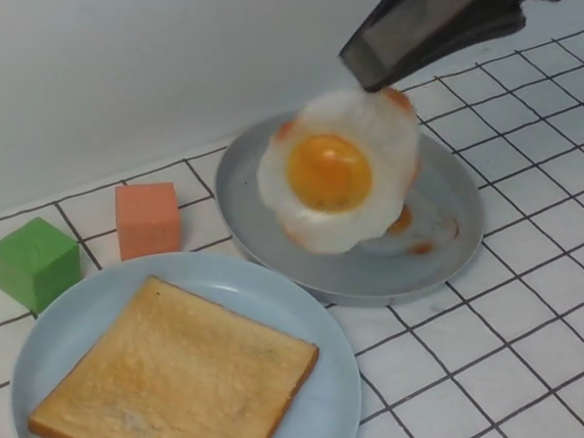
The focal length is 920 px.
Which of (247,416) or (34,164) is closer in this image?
(247,416)

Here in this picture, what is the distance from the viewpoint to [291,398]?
512mm

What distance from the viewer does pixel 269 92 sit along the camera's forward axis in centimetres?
68.5

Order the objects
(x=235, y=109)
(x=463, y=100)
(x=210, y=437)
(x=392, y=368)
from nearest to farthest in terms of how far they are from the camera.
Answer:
(x=210, y=437), (x=392, y=368), (x=235, y=109), (x=463, y=100)

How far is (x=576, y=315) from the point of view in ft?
2.00

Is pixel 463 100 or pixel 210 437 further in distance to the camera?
pixel 463 100

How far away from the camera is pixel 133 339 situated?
0.52 metres

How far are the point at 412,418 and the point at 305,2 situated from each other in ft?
0.97

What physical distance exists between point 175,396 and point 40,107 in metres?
0.20

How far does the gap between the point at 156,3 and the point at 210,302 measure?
18.9 cm

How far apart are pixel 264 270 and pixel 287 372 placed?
0.07 m

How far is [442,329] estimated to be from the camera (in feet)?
1.92

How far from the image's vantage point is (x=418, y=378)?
0.55 meters

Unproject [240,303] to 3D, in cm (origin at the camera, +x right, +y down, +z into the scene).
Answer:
(-3.2, 5.2, 56.8)

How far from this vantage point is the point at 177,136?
0.66 metres

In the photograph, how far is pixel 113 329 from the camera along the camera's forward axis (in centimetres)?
52.4

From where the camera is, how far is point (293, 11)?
2.121ft

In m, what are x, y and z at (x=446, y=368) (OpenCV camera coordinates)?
(0.095, 0.091, 0.563)

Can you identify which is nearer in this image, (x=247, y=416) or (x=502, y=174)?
(x=247, y=416)

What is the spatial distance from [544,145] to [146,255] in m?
0.35

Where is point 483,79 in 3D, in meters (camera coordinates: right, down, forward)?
(0.167, -0.122, 0.802)

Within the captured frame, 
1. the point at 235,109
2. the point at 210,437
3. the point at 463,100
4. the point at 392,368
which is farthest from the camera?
the point at 463,100

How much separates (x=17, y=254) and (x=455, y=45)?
0.29 metres
